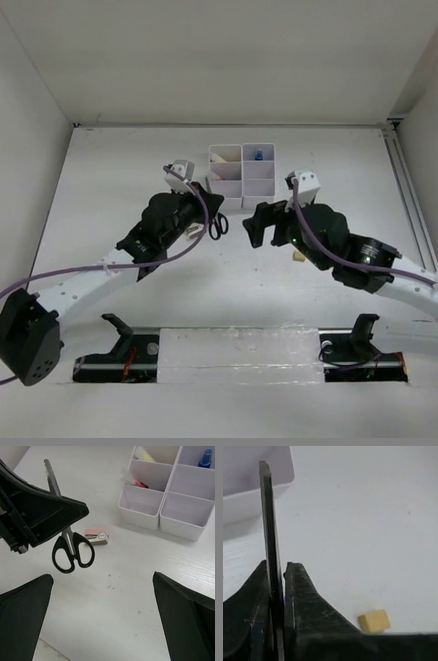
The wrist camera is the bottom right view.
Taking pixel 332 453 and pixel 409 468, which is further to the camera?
pixel 409 468

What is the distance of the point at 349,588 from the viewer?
44.8 centimetres

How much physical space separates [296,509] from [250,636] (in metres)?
0.38

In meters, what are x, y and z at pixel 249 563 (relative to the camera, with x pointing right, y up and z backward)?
(-0.083, -0.010, -0.386)

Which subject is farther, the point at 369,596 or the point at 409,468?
the point at 409,468

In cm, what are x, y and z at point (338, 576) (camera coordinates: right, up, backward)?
(0.8, -2.6, -44.5)

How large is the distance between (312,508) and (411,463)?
0.24m

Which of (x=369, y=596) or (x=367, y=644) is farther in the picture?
(x=369, y=596)

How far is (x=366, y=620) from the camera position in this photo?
431 millimetres

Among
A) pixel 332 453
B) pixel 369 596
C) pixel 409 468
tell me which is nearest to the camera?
pixel 369 596

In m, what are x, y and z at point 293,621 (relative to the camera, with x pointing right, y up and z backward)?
(-0.009, -0.015, -0.087)

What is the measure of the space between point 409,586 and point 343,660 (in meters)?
0.48

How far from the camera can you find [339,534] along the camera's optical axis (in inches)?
18.56

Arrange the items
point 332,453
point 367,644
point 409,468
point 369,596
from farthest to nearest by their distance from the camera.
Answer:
1. point 409,468
2. point 332,453
3. point 369,596
4. point 367,644

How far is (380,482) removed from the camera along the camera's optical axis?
0.56 metres

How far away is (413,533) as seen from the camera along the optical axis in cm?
55.3

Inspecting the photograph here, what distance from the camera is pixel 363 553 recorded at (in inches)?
18.97

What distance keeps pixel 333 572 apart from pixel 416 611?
12.9cm

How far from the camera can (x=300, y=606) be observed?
0.10 m

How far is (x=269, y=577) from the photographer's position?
4.80 inches

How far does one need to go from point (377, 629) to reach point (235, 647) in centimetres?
37.9

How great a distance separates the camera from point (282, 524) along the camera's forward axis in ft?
1.40
